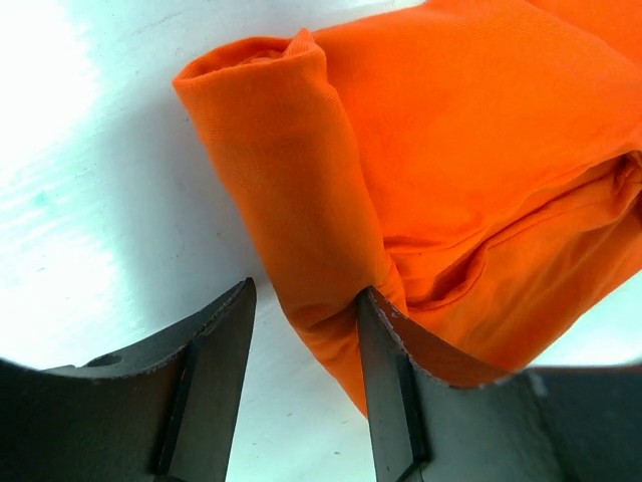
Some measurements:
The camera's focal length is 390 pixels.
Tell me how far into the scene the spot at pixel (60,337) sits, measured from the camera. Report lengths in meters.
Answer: about 0.131 meters
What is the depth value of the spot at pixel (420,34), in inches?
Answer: about 5.2 inches
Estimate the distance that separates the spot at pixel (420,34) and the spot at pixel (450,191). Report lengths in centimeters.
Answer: about 6.0 centimeters
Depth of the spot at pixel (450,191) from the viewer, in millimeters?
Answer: about 161 millimeters
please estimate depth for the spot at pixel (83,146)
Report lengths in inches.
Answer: about 4.4 inches
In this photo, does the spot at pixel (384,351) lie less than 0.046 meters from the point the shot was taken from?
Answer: nope
